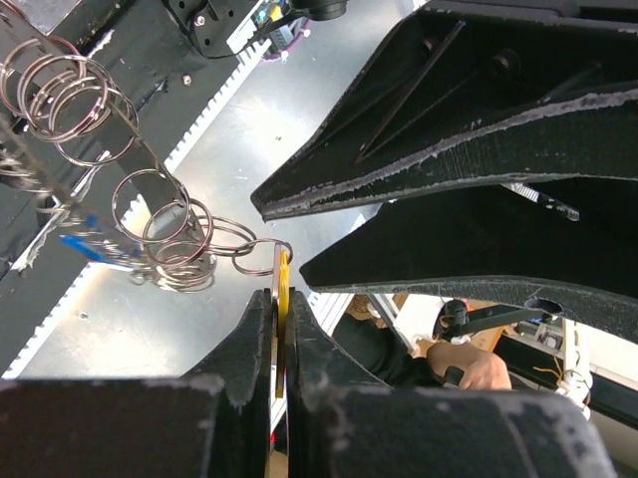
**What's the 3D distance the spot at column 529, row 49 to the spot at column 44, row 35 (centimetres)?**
33.9 centimetres

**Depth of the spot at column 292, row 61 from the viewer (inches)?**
20.1 inches

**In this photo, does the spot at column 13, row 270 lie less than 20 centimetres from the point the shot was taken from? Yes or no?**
no

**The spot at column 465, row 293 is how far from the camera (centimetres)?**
14.2 centimetres

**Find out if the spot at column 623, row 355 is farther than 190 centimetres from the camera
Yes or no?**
yes

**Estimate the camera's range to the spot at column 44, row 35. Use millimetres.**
302 millimetres

